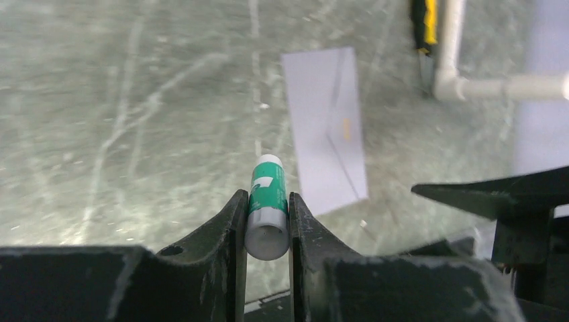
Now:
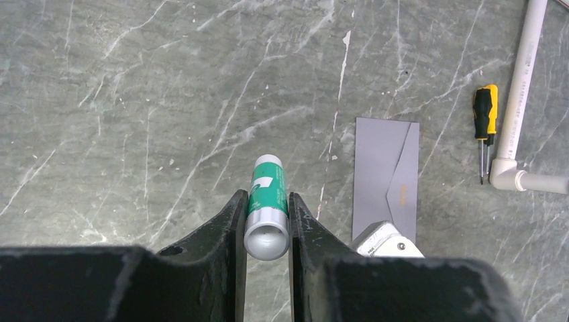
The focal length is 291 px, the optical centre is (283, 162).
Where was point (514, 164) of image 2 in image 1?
[455, 72]
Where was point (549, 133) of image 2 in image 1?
[489, 30]
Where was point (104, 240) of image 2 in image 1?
hidden
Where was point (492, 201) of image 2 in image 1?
[436, 114]
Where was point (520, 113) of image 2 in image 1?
[458, 14]
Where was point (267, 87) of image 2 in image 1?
[162, 39]
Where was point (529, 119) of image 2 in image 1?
[469, 18]
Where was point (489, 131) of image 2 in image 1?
[428, 40]
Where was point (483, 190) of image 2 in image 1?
[427, 104]
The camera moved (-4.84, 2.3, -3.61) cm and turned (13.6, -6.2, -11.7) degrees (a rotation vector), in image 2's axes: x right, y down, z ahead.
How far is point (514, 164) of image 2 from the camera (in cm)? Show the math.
In image 1: (455, 72)
Lens distortion: small
Without the rotation = (455, 72) rotated by (-13.6, 6.2, 11.7) degrees = (503, 180)
Disparity in y = 180 - 164 = 16 px
Pixels from centre = 180 - 162 = 18 px
Depth = (focal length * move down - pixels from centre * move ahead) / disparity = (291 * 2.3 - 18 * (-3.61)) / 16 = (669.3 - (-64.98)) / 16 = 734.28 / 16 = 45.9 cm
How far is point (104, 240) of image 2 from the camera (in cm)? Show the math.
In image 1: hidden, so can't triangulate
Depth ~ 30.4 cm
